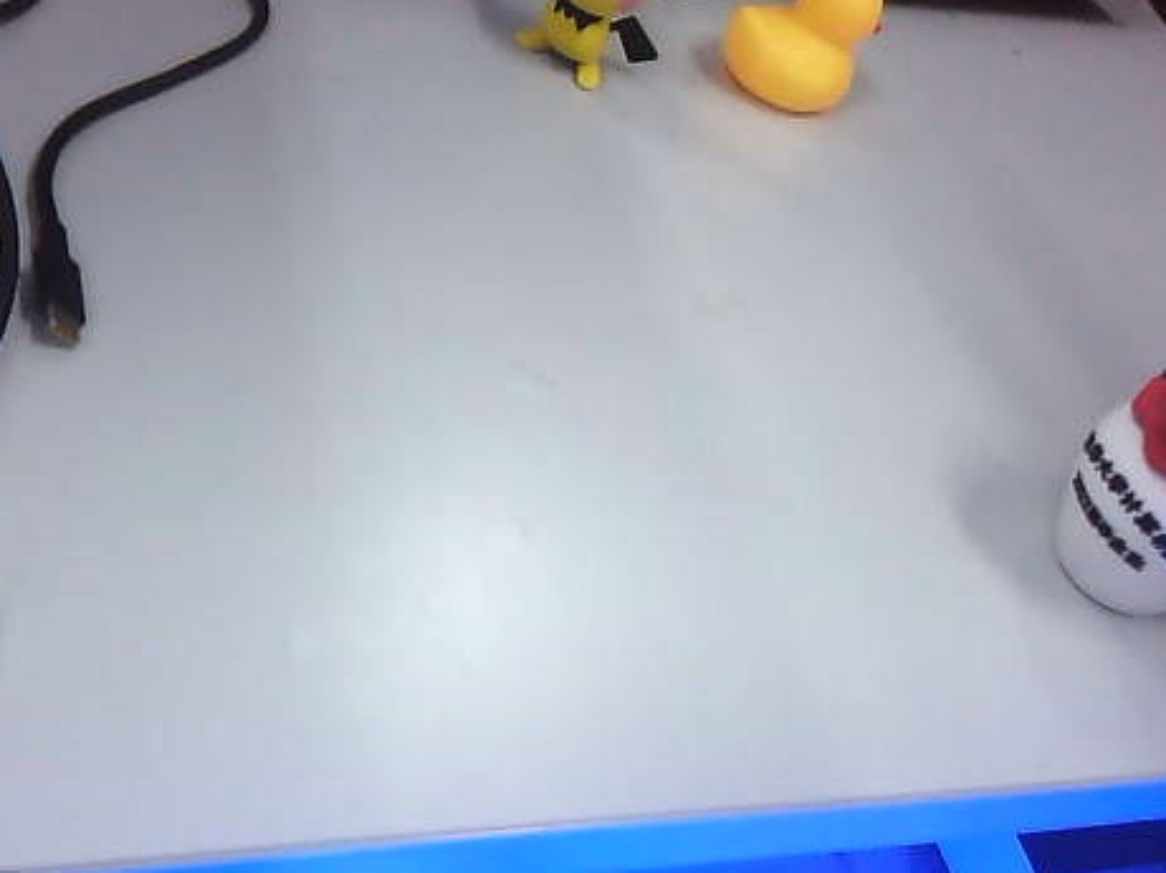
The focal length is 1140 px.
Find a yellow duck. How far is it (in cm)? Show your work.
Pixel: (787, 54)
Endpoints: (793, 6), (838, 100)
Span in pixels = sqrt((838 - 793)^2 + (100 - 6)^2) = 104 px
True span ≈ 3.5 cm
Depth = focal length * true span / span in pixels = 1140 * 3.5 / 104 = 38.4 cm
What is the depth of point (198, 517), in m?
0.235
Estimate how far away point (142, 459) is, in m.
0.241
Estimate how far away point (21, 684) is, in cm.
20.4
